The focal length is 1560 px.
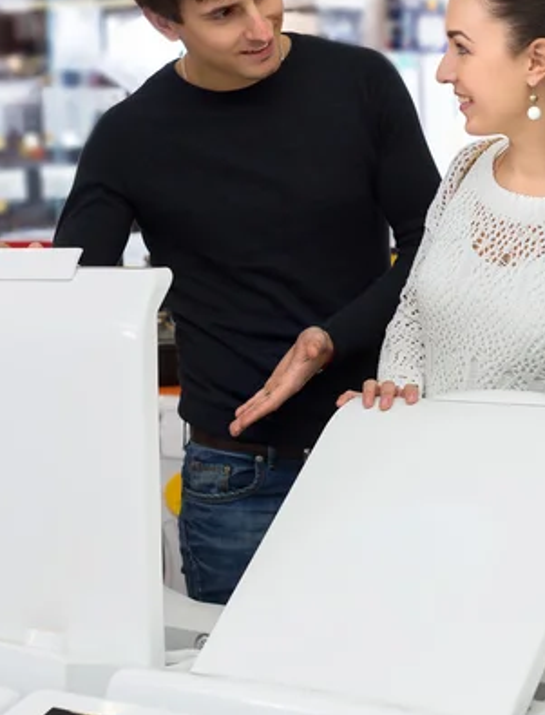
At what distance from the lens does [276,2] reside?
2.20 metres

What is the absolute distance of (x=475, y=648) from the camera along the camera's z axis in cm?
153

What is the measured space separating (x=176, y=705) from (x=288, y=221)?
0.88m

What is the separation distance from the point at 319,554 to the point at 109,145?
86 cm

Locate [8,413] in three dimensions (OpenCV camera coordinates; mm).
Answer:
(-298, 63, 1768)

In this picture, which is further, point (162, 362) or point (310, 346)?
point (162, 362)

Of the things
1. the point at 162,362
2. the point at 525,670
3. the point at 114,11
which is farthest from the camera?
the point at 114,11

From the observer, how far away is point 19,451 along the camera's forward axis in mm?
1760

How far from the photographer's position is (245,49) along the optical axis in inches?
85.3

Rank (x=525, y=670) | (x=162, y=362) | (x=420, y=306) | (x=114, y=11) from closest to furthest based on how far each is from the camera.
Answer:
(x=525, y=670) → (x=420, y=306) → (x=162, y=362) → (x=114, y=11)

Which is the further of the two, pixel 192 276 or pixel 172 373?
pixel 172 373

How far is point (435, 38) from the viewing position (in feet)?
47.2

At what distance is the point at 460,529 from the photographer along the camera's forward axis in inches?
64.3

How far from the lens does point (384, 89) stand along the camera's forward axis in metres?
2.28

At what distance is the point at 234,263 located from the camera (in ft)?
7.47

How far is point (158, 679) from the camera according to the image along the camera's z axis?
1.57 m

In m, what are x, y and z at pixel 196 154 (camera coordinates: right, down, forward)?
(-0.11, -0.30, 2.27)

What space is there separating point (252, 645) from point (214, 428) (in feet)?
2.40

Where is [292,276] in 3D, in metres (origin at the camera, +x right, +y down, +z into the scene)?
(0.03, -0.12, 2.26)

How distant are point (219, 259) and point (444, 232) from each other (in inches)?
16.2

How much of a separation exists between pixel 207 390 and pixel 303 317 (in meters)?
0.20

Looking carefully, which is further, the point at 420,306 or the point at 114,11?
the point at 114,11

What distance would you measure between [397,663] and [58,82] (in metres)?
10.4
